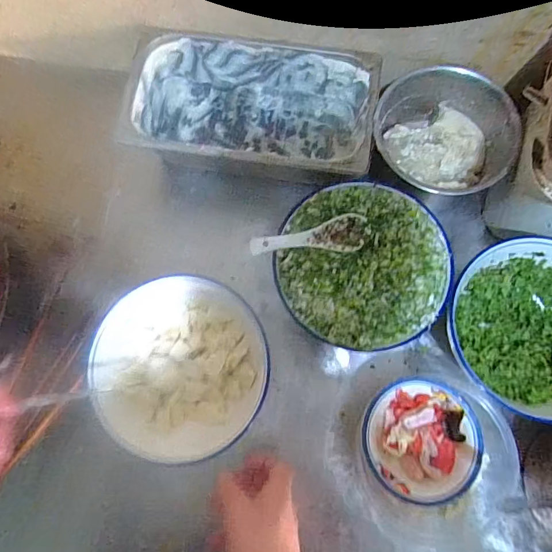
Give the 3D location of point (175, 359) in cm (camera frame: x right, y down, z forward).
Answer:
(-11.8, 9.8, 48.7)

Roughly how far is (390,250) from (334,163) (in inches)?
5.05

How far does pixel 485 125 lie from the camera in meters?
0.558

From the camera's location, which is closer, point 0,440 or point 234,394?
point 0,440

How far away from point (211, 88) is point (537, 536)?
732 millimetres

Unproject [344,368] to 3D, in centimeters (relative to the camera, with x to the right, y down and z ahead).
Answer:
(8.9, 12.0, 54.1)

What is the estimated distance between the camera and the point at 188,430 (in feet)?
1.554

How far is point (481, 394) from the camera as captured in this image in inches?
18.59

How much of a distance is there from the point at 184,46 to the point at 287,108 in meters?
0.166

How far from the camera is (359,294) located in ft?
1.457

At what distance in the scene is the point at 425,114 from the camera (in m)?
0.612

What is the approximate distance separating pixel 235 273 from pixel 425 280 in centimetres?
25.1

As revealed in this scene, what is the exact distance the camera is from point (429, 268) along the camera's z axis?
1.463 feet

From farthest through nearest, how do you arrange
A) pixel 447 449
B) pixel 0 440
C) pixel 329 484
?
pixel 329 484, pixel 447 449, pixel 0 440

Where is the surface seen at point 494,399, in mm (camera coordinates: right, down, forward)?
(240, 137, 459)

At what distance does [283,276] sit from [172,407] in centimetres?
19.7

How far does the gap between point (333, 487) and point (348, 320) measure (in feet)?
0.723

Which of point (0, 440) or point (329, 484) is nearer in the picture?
point (0, 440)

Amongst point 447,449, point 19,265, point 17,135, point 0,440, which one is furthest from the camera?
point 17,135

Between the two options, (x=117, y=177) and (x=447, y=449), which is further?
(x=117, y=177)

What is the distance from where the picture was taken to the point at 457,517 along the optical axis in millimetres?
483

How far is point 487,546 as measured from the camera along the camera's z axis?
481 mm

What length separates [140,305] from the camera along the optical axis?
0.484 meters
